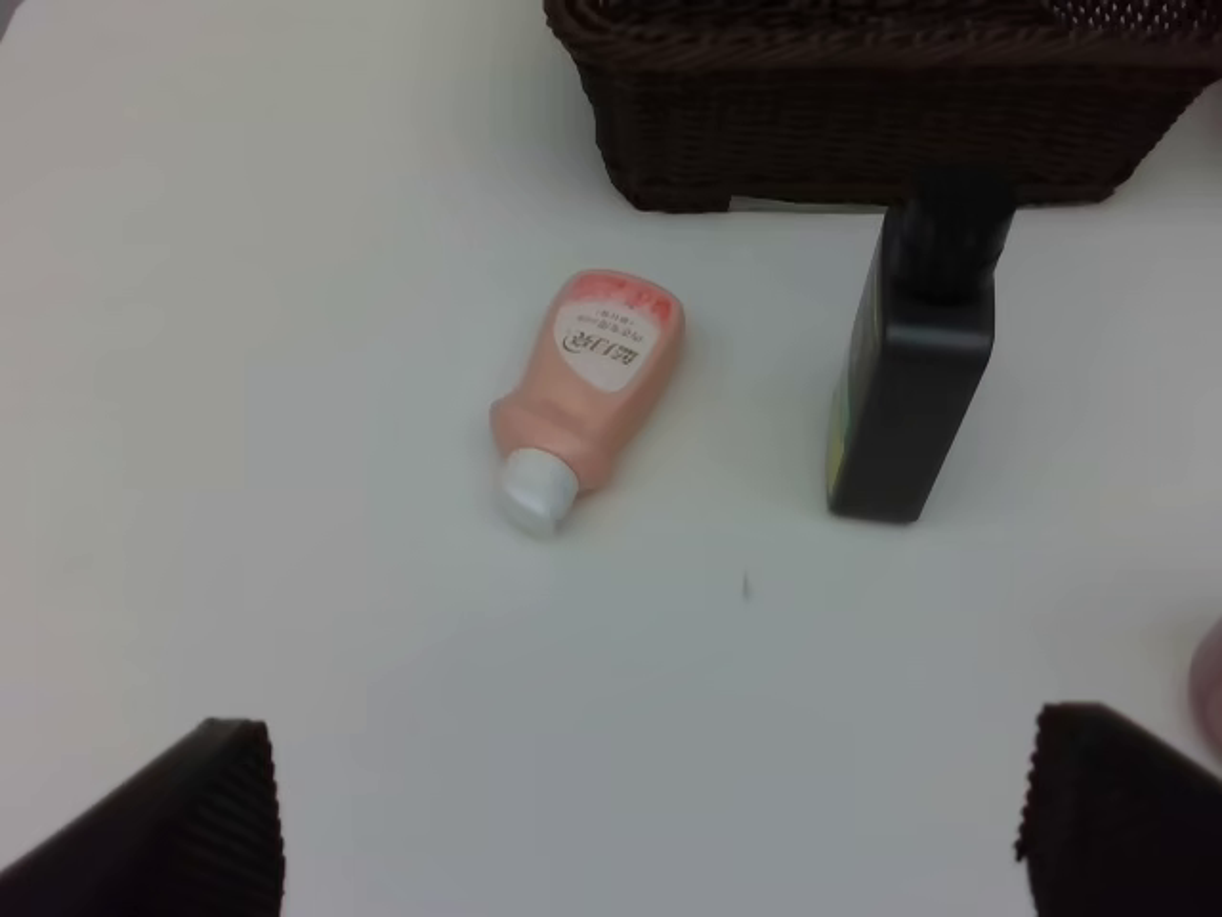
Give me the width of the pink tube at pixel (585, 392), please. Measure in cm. 4.8cm
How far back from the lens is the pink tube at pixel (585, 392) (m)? 0.427m
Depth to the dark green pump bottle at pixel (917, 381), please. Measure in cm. 35.8cm
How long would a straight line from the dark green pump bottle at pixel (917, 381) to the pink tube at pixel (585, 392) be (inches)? 4.9in
